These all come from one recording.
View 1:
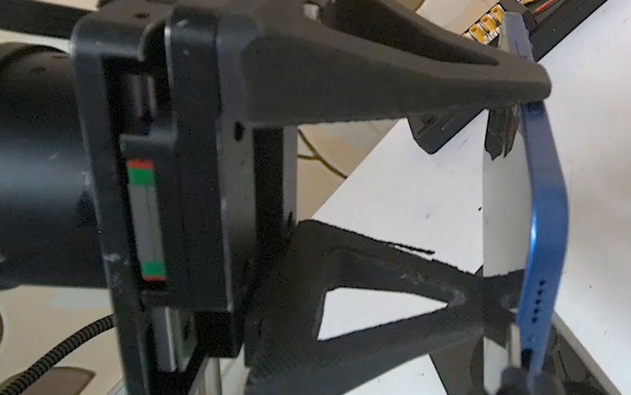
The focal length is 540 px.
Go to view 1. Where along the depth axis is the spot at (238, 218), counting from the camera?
The distance from the camera to the spot at (238, 218) is 157 millimetres.
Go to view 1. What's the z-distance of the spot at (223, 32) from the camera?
The z-distance from the camera to the spot at (223, 32) is 120 millimetres.
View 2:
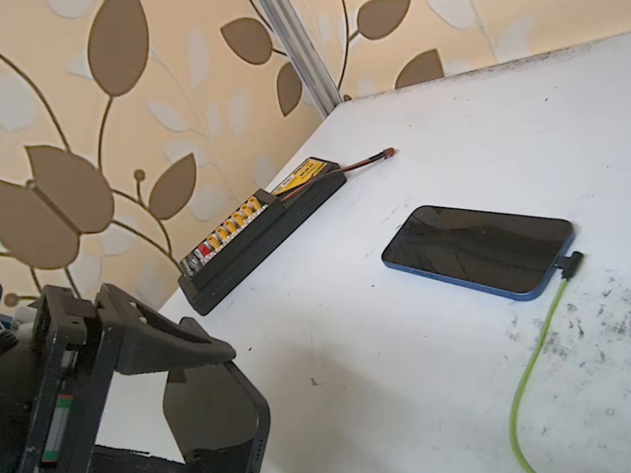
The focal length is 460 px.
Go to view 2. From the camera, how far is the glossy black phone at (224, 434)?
The distance from the camera to the glossy black phone at (224, 434) is 240 millimetres.
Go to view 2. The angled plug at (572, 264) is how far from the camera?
The distance between the lens and the angled plug at (572, 264) is 328 millimetres.
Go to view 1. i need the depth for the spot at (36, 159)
The spot at (36, 159) has a depth from the camera of 160 millimetres.
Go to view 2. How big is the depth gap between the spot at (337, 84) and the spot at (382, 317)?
Seen from the camera, the spot at (337, 84) lies further off than the spot at (382, 317) by about 459 millimetres.
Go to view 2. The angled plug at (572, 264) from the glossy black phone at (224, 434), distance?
From the angled plug at (572, 264) to the glossy black phone at (224, 434) it is 255 millimetres.
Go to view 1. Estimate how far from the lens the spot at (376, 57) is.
The image puts the spot at (376, 57) at a depth of 127 millimetres.
